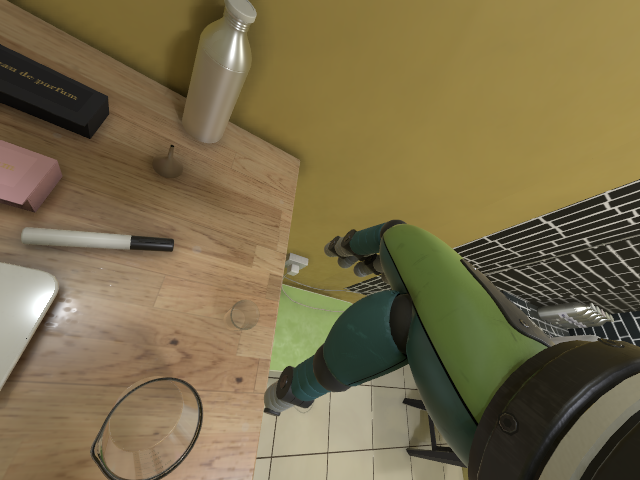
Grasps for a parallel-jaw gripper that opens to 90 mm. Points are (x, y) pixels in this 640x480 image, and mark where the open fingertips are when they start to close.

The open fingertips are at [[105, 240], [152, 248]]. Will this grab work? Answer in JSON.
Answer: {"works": false, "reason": "too_narrow"}

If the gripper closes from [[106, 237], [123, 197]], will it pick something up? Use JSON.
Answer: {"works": false, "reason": "finger_hits_object"}

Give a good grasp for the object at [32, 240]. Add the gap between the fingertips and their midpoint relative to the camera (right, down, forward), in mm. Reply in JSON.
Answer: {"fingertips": [[104, 258], [108, 228]], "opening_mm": 39, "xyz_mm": [-255, 4, 305]}

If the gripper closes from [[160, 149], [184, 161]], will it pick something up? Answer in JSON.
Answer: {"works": true}

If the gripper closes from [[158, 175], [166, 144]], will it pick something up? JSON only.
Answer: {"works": true}

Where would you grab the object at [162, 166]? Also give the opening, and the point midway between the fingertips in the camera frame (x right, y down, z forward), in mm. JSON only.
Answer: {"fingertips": [[161, 142], [177, 179]], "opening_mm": 63, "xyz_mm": [-220, -116, 372]}

